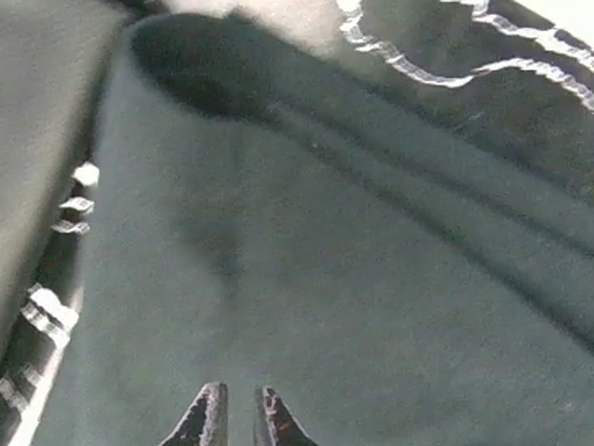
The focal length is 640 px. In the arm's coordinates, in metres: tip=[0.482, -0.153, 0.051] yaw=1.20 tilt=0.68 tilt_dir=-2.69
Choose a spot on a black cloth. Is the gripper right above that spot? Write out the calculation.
Black cloth: pixel (479, 339)
Spot straight below the gripper: (294, 351)
Error right in the image ~ 0.046 m
Error up in the image ~ 0.012 m
Image right, in the arm's axes = (cos(yaw), sin(yaw)) = (cos(1.20), sin(1.20)) = (0.362, 0.932)
Image up, in the arm's axes = (-sin(yaw), cos(yaw)) = (-0.932, 0.362)
Move = error right * image right + error up * image up = 0.046 * (0.362, 0.932) + 0.012 * (-0.932, 0.362) = (0.005, 0.047) m
Goal = tip + move = (0.482, -0.153) + (0.005, 0.047) = (0.487, -0.106) m
Length of the move = sqrt(0.005**2 + 0.047**2) = 0.047 m
Lined up (within 0.02 m)? 0.047 >= 0.02, so no
